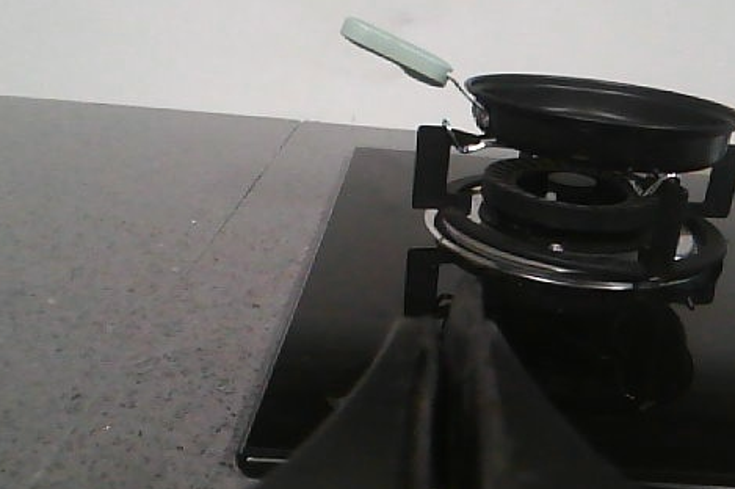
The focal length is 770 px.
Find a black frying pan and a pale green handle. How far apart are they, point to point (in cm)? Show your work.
Black frying pan: pixel (610, 124), depth ≈ 38.2 cm
Pale green handle: pixel (422, 65), depth ≈ 39.6 cm
Gap across the image ≈ 9.9 cm
Depth gap = 39.6 - 38.2 = 1.4 cm
Straight-line distance = √(gap across the image² + depth gap²) = √(9.9² + 1.4²) = 10.0 cm
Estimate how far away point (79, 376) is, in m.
0.30
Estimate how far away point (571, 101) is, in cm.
53.2
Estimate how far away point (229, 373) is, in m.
0.31
